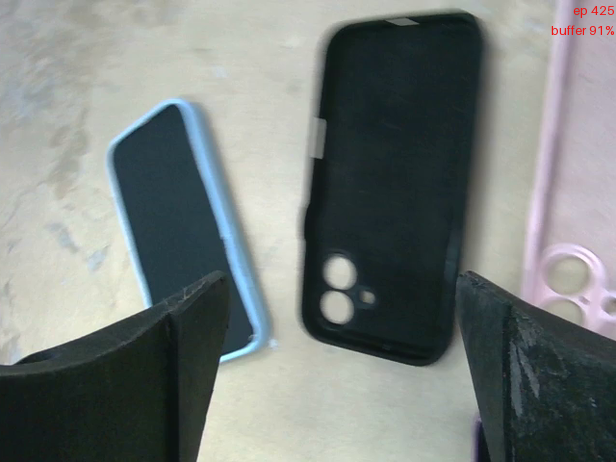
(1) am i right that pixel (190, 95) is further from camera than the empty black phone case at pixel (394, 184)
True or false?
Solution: true
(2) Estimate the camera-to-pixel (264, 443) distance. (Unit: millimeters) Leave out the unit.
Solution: 234
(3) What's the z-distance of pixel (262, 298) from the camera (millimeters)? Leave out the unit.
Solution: 231
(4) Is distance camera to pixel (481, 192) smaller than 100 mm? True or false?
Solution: false
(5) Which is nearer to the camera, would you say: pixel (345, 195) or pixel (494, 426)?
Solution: pixel (494, 426)
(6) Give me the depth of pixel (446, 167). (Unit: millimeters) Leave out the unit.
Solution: 174
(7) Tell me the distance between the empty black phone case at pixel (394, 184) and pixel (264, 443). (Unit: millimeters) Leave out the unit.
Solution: 161
